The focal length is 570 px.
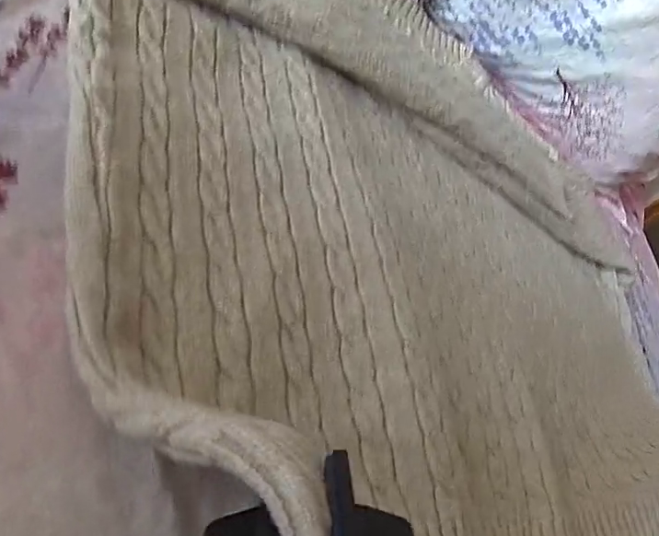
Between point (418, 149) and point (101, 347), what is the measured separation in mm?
240

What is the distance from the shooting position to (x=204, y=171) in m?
0.20

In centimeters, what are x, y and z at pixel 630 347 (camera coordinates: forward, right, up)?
(44.8, 26.6, -6.4)

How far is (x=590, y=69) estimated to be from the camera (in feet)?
1.71

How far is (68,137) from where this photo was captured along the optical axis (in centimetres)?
16.7

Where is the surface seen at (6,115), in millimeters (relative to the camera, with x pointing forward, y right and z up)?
(159, -104, 53)

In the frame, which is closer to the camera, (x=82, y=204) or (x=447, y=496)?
(x=82, y=204)

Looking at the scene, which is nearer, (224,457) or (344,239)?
(224,457)

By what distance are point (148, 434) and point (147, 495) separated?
1.02 inches

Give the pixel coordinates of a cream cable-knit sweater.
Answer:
[312,210]

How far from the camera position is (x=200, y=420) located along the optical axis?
0.12 meters

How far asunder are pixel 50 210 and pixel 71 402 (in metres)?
0.06

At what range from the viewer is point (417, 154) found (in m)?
0.32

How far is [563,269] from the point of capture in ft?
1.35

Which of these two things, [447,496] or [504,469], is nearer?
[447,496]

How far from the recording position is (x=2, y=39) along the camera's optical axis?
0.17 m

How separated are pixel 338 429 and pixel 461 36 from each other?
1.512 ft

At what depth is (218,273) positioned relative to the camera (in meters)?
0.18
